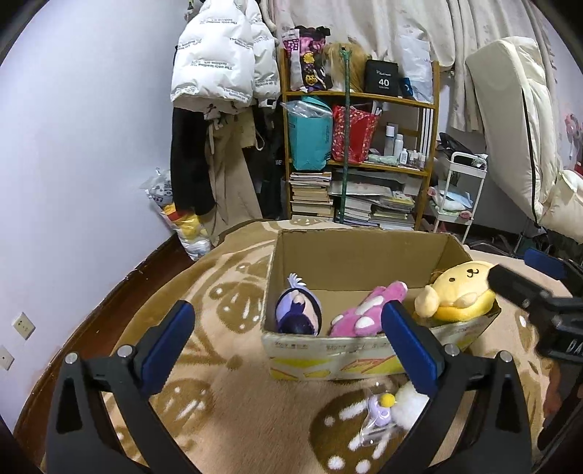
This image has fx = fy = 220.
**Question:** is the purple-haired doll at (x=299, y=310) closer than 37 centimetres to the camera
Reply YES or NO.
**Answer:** YES

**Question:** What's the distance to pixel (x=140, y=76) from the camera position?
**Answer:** 66.7 centimetres

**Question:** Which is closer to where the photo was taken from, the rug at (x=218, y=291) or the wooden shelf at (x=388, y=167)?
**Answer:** the rug

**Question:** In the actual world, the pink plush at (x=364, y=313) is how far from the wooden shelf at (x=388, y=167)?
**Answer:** 87.7 centimetres

